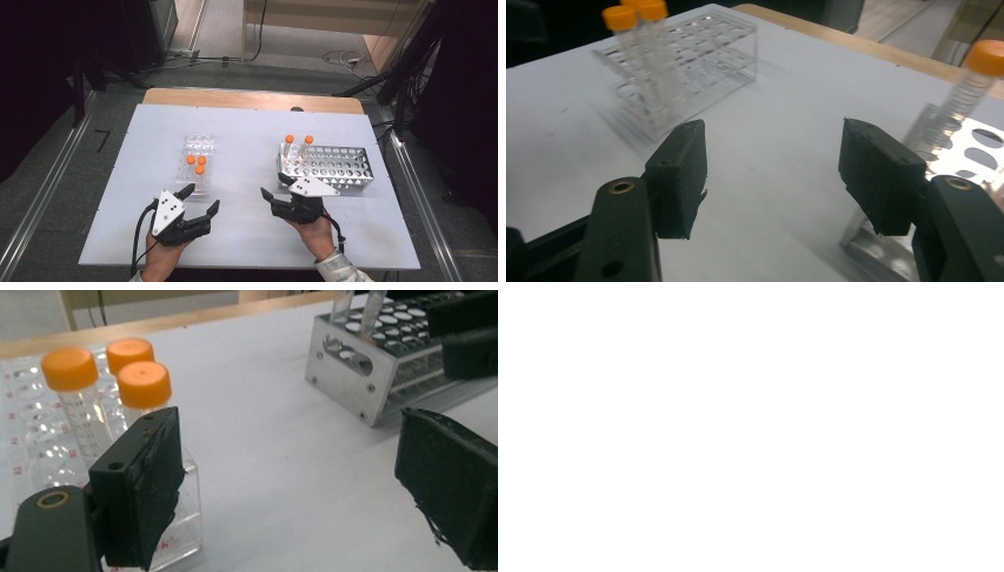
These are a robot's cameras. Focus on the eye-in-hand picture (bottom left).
Prompt: Tell me the distance from the viewpoint to the upright tubes near [144, 387].
Response: It's roughly 12.8 cm from the lens.

Prompt: Tell me the distance from the viewpoint to the spot at [104, 493].
Response: It's roughly 6.8 cm from the lens.

Prompt: Tell me the distance from the viewpoint to the spot at [287, 415].
Response: It's roughly 31.9 cm from the lens.

Prompt: Tell me the distance from the viewpoint to the spot at [142, 406].
Response: It's roughly 13.2 cm from the lens.

Prompt: Tell me the distance from the viewpoint to the spot at [434, 334].
Response: It's roughly 22.3 cm from the lens.

